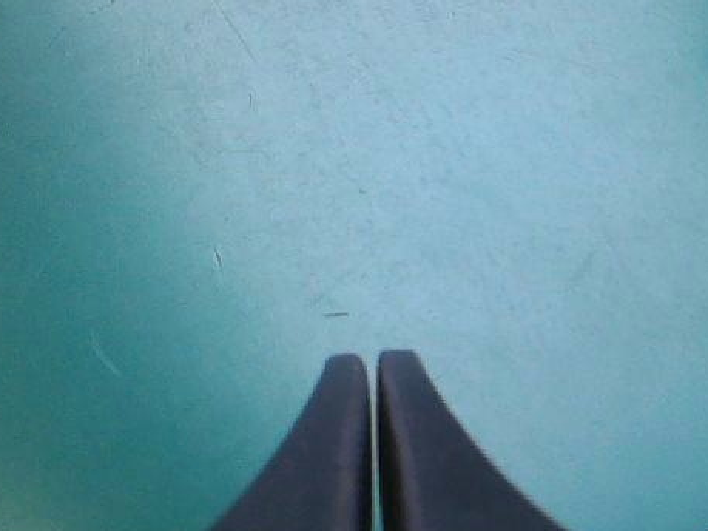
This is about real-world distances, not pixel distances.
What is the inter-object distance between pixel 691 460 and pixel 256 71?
22.9cm

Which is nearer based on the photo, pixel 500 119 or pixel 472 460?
pixel 472 460

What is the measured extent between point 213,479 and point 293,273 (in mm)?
80

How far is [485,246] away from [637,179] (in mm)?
71

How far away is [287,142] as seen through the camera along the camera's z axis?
1.030ft

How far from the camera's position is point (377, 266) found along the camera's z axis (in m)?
0.30

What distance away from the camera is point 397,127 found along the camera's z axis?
31.7cm

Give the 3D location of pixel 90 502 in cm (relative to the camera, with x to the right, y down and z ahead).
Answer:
(-9.2, 8.2, 27.7)

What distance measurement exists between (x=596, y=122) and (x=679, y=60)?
50 mm

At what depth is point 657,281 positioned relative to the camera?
11.92 inches

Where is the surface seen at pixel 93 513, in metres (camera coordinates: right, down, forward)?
(-0.090, 0.086, 0.276)

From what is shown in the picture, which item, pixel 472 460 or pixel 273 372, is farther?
pixel 273 372

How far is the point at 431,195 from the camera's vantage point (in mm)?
310

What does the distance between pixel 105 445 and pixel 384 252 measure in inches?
4.89

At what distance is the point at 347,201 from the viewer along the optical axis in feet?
1.01

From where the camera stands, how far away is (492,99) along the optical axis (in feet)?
1.06

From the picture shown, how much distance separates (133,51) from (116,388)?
5.56 inches

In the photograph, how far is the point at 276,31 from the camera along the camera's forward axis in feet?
1.07

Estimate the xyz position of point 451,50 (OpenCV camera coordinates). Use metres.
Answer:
(0.043, -0.094, 0.328)

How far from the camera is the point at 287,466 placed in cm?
8.6

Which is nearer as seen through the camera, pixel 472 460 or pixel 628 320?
pixel 472 460
